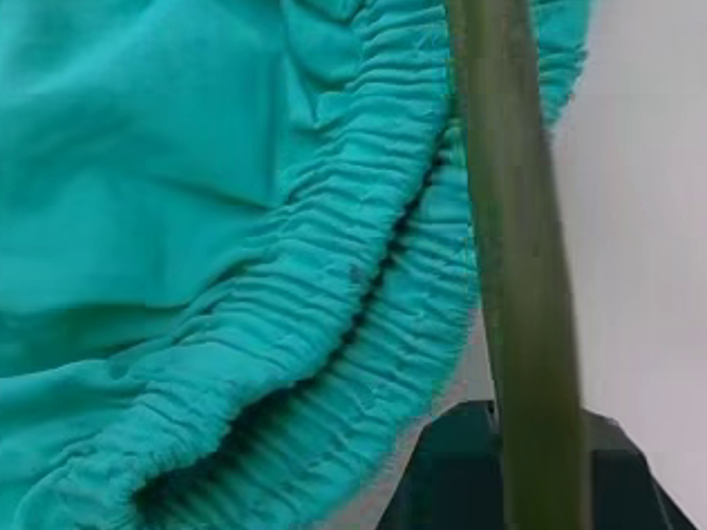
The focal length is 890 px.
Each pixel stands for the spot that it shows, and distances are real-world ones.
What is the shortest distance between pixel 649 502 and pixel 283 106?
0.08 metres

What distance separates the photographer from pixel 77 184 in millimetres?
124

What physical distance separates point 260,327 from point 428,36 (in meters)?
0.04

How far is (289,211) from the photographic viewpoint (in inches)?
4.55

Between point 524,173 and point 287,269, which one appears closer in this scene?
point 524,173

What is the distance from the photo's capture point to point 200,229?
121 millimetres

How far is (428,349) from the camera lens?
102 mm

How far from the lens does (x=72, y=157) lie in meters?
0.12

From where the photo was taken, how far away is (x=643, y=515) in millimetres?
65

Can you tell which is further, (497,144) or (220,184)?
(220,184)

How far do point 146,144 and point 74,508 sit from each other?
0.05m

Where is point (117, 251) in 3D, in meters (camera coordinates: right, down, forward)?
(-0.031, -0.002, 0.120)

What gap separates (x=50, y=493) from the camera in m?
0.11

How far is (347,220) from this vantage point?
10.8 centimetres

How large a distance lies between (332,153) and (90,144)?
0.03 meters

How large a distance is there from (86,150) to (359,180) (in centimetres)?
4.0

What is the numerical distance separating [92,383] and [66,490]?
1.4cm

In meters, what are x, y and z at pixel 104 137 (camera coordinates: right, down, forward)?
(-0.033, -0.017, 0.123)

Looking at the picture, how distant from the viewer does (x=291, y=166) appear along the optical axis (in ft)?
0.39

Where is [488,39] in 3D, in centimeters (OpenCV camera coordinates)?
(0.9, -1.5, 5.8)
